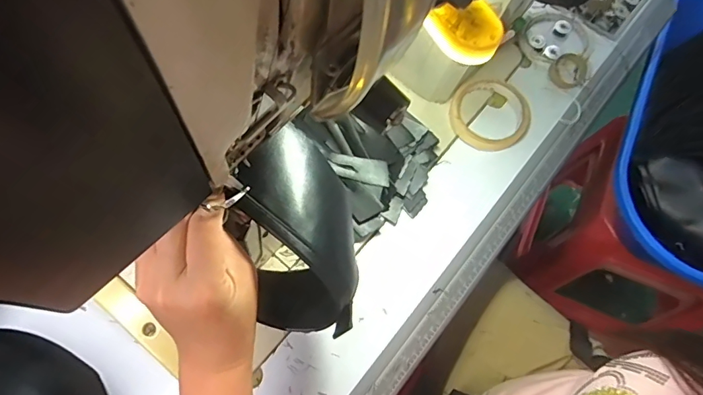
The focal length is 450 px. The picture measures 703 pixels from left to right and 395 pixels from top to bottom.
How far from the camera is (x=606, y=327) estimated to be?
0.933 meters

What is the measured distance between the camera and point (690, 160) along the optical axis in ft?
1.992

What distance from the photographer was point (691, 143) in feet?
2.086

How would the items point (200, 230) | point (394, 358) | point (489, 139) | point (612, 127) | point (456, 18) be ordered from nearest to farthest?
point (456, 18), point (200, 230), point (394, 358), point (489, 139), point (612, 127)

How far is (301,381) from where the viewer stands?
422mm

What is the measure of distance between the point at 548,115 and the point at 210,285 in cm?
44.4

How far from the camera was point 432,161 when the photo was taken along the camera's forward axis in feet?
1.597

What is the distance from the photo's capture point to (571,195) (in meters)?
1.337

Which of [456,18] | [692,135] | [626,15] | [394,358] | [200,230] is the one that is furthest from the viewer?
[692,135]

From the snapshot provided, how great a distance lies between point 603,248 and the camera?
758 millimetres

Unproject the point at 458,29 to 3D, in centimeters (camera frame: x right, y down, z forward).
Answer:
(5.2, -8.2, 22.0)

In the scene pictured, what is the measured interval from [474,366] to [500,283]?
0.114 metres

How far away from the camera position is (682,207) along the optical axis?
0.581 m

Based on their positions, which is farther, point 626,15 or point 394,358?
point 626,15

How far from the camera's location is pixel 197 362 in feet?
0.945

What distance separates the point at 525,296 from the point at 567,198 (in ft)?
2.851

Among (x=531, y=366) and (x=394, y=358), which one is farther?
(x=531, y=366)

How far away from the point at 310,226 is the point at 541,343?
0.389m

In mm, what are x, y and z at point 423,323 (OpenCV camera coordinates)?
(72, 126, 450)

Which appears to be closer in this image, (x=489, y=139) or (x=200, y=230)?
(x=200, y=230)

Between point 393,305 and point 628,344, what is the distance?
0.714 m

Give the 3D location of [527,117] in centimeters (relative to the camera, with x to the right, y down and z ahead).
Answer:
(20.4, -9.3, 52.3)

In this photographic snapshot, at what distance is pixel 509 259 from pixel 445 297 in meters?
0.604
